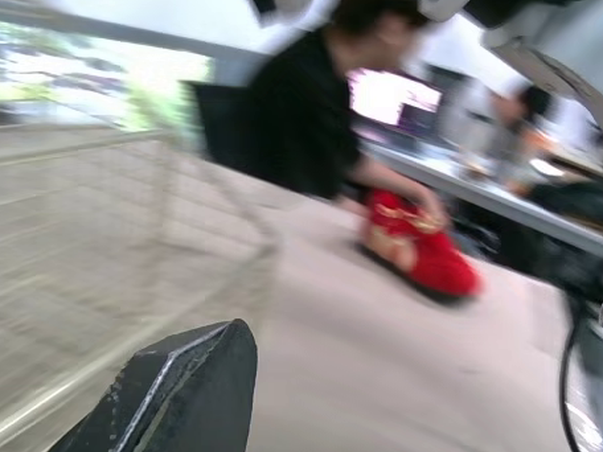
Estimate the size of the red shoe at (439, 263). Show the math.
True size ~ 14.0 cm
Edge pixels: (369, 215), (479, 291)
Size in pixels = sqrt((479 - 369)**2 + (291 - 215)**2) = 134 px
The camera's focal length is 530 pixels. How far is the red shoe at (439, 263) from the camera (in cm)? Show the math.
Distance from the camera = focal length * true size / size in pixels = 530 * 14.0 / 134 = 55.4 cm
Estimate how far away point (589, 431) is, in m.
0.387
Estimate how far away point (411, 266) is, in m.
0.532
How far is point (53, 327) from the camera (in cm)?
31.2
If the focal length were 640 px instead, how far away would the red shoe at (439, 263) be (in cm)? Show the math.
Distance from the camera = focal length * true size / size in pixels = 640 * 14.0 / 134 = 66.9 cm
